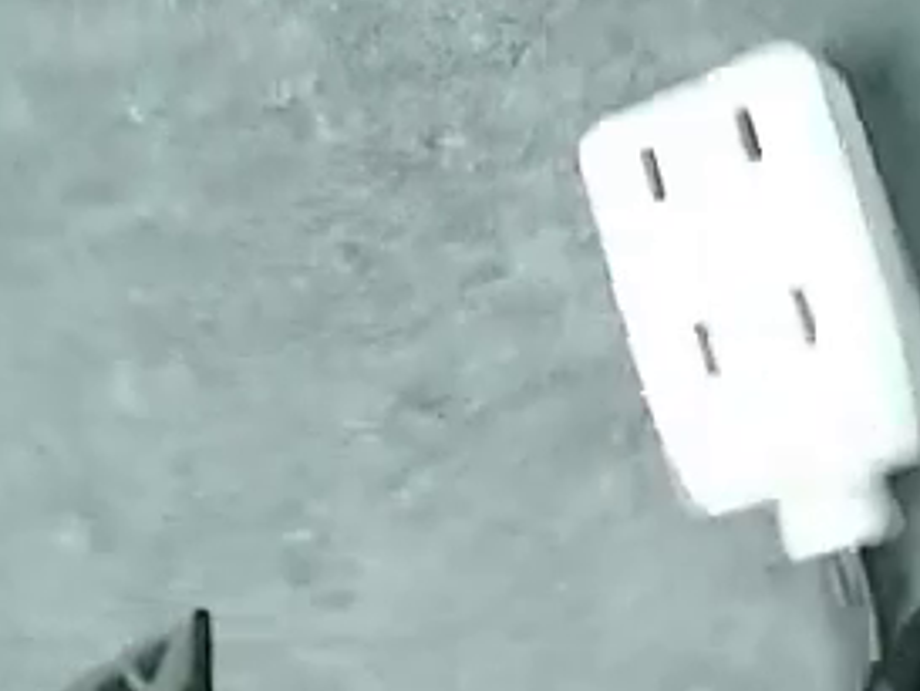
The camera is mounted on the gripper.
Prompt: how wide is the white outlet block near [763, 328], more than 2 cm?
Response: yes

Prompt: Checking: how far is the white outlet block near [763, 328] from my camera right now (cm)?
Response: 17.7 cm

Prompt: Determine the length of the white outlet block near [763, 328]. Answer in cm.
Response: 5.9 cm

